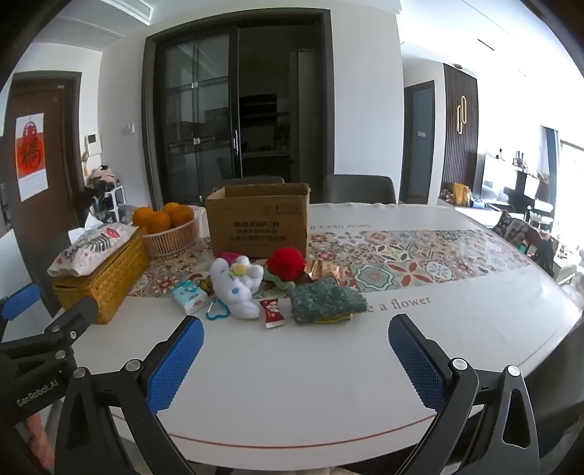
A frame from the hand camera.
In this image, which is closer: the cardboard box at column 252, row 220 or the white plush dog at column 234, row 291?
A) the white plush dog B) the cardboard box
A)
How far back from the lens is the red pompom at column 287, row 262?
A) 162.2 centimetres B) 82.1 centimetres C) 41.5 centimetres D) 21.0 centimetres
C)
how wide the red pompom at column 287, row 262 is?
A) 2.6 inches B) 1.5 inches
A)
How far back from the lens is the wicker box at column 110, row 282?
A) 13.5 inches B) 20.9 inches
A)
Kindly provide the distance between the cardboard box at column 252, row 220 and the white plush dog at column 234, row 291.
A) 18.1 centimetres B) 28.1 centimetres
A)
